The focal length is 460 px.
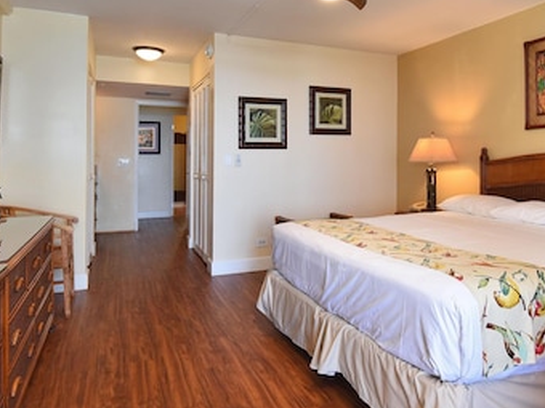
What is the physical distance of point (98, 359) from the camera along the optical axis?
3.05 m

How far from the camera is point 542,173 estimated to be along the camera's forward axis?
11.1 feet

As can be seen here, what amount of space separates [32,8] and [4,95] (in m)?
0.77

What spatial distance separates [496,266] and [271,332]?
1.84 m

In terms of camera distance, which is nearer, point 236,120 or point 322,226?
point 322,226

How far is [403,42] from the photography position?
468 centimetres

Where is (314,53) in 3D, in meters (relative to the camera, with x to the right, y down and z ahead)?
(0.50, -1.71, 5.02)

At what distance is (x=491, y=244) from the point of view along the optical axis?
242 centimetres

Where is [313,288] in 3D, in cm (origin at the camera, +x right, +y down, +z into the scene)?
(26, 48, 269)

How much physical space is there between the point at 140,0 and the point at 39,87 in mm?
1231

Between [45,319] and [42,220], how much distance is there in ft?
2.07

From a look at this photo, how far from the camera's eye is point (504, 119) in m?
3.79

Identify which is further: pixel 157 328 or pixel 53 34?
pixel 53 34

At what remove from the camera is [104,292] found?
4.50 meters

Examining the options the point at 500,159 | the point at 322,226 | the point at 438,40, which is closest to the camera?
the point at 322,226

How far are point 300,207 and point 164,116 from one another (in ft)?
17.0

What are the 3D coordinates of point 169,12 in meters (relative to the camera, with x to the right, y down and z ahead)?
(-0.86, -1.67, 3.99)

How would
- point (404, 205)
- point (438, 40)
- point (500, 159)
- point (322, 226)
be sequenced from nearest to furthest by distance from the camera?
point (322, 226) < point (500, 159) < point (438, 40) < point (404, 205)

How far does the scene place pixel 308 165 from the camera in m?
5.14

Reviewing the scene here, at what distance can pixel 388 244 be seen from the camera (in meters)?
2.50

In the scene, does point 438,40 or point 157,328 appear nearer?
point 157,328

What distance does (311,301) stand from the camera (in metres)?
2.75

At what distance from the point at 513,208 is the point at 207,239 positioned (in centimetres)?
330
